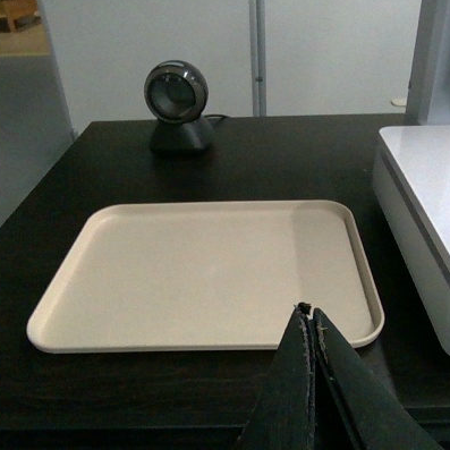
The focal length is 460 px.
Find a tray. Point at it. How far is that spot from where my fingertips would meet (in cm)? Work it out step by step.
Where the fingertips would meet: at (305, 317), depth: about 10.0 cm
Tray: at (211, 276), depth: about 44.8 cm
Forward = object depth - fingertip depth = 44.8 - 10.0 = 34.8 cm
Right of the fingertips: about -6.2 cm
Down from the fingertips: about 3.8 cm
Total distance = sqrt(forward^2 + right^2 + down^2) = sqrt(34.8^2 + (-6.2)^2 + 3.8^2) = 35.6 cm
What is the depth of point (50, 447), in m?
0.332
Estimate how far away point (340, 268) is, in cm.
44.9
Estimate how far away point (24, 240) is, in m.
0.508
